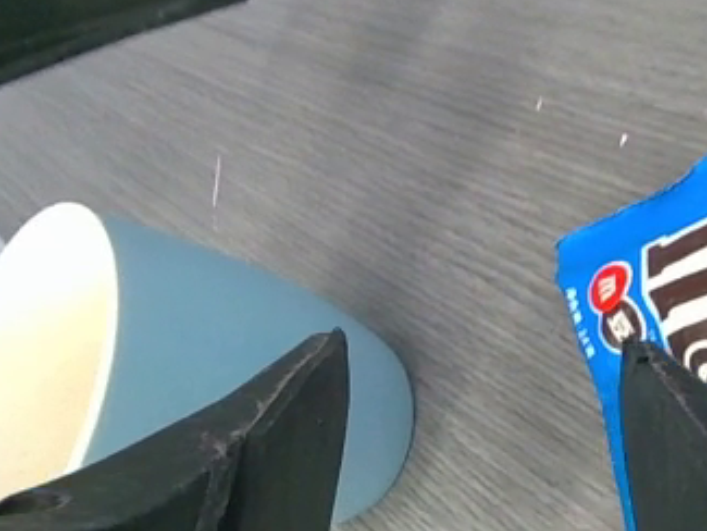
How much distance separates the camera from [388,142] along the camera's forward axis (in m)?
0.30

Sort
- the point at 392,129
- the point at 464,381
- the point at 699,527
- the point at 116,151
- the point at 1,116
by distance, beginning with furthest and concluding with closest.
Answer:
1. the point at 1,116
2. the point at 116,151
3. the point at 392,129
4. the point at 464,381
5. the point at 699,527

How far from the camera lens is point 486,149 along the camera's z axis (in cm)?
26.2

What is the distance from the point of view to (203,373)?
19.7 centimetres

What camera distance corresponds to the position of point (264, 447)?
10.0 centimetres

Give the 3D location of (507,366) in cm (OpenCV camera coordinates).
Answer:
(4.3, 2.8, 23.4)

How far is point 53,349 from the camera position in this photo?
0.24 metres

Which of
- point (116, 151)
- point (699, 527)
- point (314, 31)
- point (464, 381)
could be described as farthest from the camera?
point (116, 151)

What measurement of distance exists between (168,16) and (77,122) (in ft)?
1.10

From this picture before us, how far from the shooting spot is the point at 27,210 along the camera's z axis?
1.716ft

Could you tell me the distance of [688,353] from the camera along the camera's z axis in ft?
0.57

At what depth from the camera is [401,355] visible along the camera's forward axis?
267mm

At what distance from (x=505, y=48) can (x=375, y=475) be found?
13.7 centimetres

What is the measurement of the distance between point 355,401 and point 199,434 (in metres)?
0.14

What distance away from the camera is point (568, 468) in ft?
0.69

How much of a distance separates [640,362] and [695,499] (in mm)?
39

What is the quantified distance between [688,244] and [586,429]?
2.20 inches

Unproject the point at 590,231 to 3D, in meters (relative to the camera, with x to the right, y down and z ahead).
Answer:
(0.060, -0.008, 0.209)

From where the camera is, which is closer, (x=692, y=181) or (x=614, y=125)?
(x=692, y=181)

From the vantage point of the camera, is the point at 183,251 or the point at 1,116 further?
the point at 1,116

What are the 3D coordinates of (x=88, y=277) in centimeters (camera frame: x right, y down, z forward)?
(-6.5, 0.3, 22.6)

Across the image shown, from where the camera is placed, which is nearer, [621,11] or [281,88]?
[621,11]

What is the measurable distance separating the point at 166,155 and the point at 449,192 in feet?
0.62
